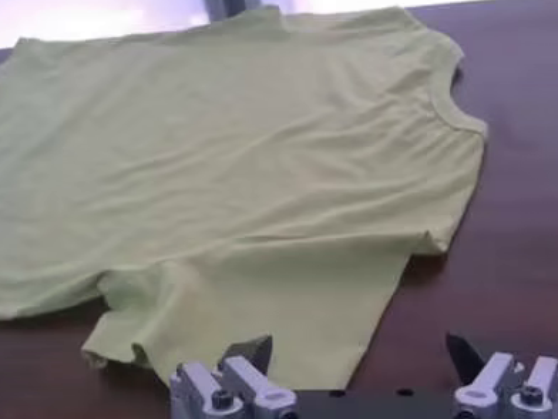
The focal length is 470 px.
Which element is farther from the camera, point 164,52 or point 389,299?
point 164,52

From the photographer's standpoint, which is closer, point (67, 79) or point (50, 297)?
point (50, 297)

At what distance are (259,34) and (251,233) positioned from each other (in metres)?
0.380

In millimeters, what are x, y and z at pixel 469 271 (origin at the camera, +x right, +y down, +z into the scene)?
(113, 37, 267)

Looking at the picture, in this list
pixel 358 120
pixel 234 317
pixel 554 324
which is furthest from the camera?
pixel 358 120

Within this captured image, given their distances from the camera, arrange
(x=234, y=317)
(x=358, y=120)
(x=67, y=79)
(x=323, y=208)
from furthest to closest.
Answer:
(x=67, y=79)
(x=358, y=120)
(x=323, y=208)
(x=234, y=317)

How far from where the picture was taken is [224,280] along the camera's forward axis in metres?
0.294

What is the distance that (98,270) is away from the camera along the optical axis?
0.322 m

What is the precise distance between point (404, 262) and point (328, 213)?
0.073 m

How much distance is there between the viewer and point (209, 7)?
0.843 meters

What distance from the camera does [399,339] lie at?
0.795 feet

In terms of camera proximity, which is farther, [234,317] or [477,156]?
[477,156]

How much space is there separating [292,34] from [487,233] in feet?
1.346

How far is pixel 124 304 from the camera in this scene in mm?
301

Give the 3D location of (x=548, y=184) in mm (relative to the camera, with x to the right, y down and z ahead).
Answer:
(188, -18, 308)

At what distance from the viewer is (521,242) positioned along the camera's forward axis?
0.274 metres

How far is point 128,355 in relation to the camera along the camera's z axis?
26.8cm

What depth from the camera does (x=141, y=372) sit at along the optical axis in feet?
0.872

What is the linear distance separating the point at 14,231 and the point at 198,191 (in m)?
0.147

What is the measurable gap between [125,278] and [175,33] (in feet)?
1.573

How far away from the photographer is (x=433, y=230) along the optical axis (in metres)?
0.293

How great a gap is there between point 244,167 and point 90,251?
13.2 cm

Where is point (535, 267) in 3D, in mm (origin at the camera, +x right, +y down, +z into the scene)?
(151, 34, 257)
